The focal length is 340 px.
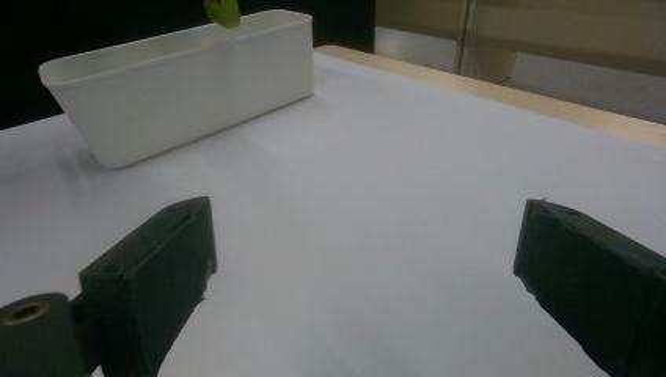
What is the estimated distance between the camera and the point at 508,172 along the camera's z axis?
294 mm

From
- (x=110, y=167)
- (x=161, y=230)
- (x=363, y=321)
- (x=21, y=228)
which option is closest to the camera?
(x=161, y=230)

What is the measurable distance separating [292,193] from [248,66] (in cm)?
16.9

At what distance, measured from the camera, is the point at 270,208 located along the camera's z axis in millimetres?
283

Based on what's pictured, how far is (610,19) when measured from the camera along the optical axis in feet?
4.150

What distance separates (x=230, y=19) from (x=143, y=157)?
0.166m

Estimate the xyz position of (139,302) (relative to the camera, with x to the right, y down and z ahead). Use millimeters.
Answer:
(-34, 20, 60)

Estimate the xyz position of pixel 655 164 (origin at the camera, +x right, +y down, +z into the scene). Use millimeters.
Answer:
(271, -20, 285)

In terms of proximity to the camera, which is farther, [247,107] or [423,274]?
[247,107]

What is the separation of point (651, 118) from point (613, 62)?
21.57 inches

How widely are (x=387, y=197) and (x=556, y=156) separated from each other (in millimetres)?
163

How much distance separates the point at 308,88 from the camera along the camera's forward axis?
0.438 metres

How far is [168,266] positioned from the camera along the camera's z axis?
0.069 m

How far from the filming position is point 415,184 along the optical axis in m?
0.291

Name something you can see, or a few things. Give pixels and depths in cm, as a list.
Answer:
- bin [189,77]: 34.1 cm

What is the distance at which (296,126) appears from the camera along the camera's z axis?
1.287ft

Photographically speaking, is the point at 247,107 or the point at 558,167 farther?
the point at 247,107

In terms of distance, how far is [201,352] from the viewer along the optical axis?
190 millimetres
